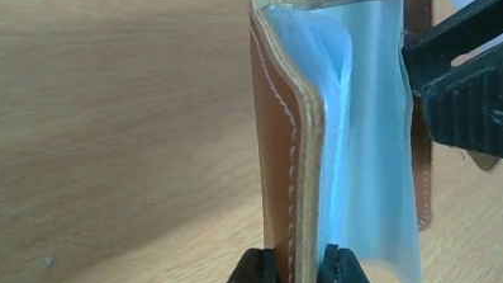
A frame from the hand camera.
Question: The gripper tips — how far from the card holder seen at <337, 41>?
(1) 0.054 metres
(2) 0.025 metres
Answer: (1)

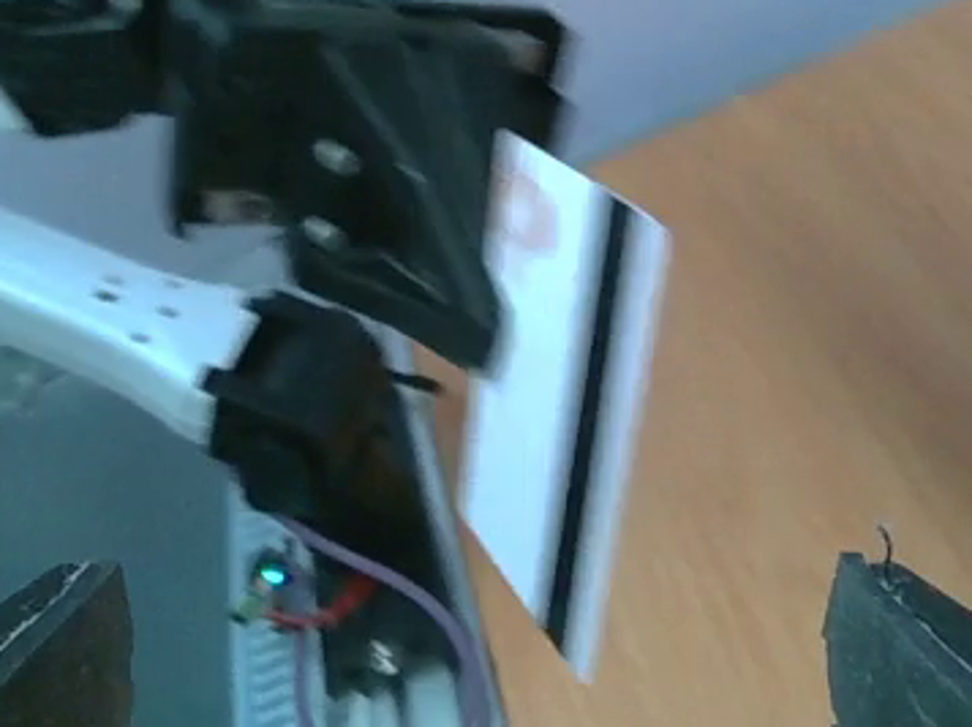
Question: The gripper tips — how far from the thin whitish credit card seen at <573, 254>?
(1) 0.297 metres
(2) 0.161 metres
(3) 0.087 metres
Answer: (3)

